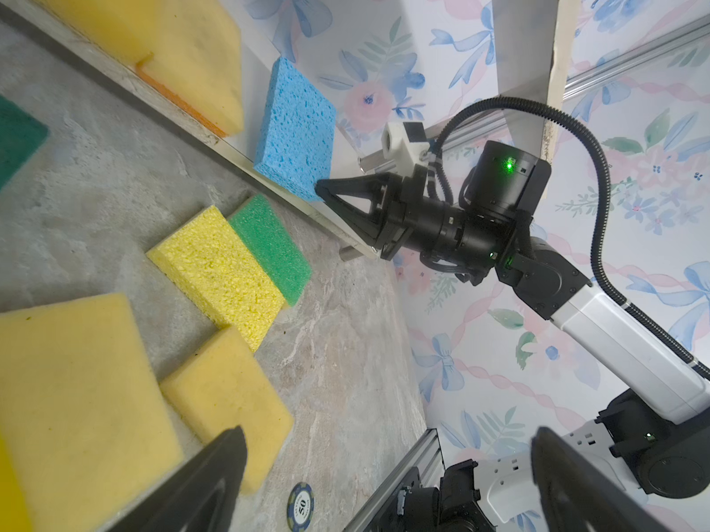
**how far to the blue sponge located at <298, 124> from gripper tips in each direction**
Left 0.085 meters / up 0.078 meters / forward 0.269 meters

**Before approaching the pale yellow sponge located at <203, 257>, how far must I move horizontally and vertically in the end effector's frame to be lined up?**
Left 0.163 meters / down 0.021 meters

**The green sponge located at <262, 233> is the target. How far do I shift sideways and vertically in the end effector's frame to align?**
Left 0.140 meters / down 0.028 meters

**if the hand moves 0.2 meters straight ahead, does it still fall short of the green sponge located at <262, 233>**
Yes

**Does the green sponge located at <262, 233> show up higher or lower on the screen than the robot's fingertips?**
Higher

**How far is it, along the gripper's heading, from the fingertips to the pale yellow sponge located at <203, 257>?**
0.187 meters

